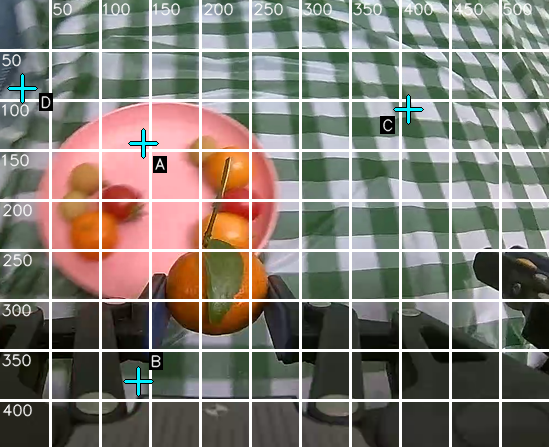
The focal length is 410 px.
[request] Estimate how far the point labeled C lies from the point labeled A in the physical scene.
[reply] Measured in 3D, the distance from the point labeled A to the point labeled C is 28.8 cm.
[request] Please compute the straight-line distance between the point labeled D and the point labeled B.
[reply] In the real scene, the point labeled D and the point labeled B are separated by 33.0 cm, point to point.
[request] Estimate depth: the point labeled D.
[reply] The estimated depth of the point labeled D from the camera is 36.4 cm.
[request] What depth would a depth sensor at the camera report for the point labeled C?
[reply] Relative to the camera, the point labeled C sits at a depth of 43.0 cm.
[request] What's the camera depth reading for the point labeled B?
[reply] The distance between the lens and the point labeled B is 26.2 cm.
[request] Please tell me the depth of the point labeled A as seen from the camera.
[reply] The distance from the camera to the point labeled A is 35.6 cm.
